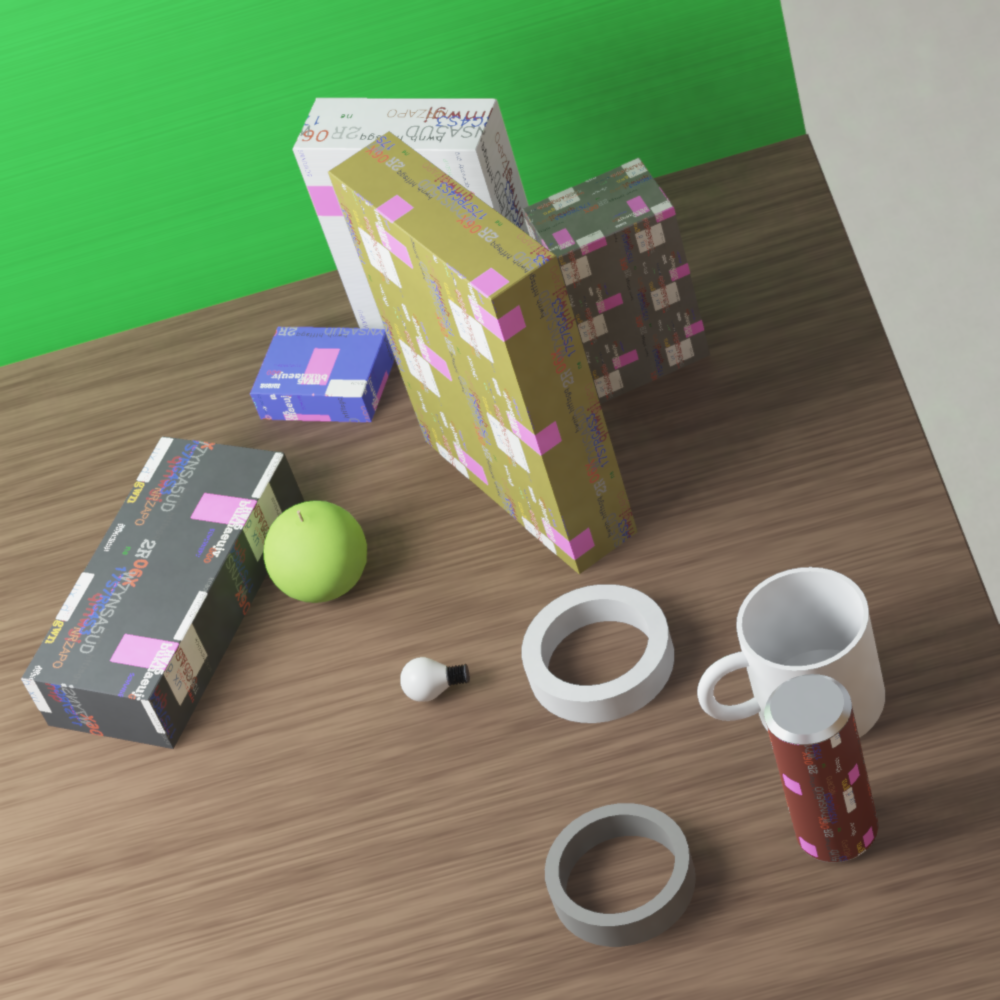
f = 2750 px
Report the depth value at the point at column 452, row 441. Reply in plain English.
Answer:
Looks like 2.02 meters.
is the can @ column 822, row 767 closer than 0.7 meters to the camera
Answer:
no
please estimate depth for the point at column 976, row 346
Reply in plain English.
Answer:
I'd say 3.16 meters.
Order the mug @ column 802, row 636 and the point at column 290, row 249 by distance to the camera: which is closest? Reply in plain English.
Answer:
The mug @ column 802, row 636 sits closer.
What's the z-distance of the box @ column 323, row 374 from the camera? Reply in plain English.
Answer:
2.11 meters.
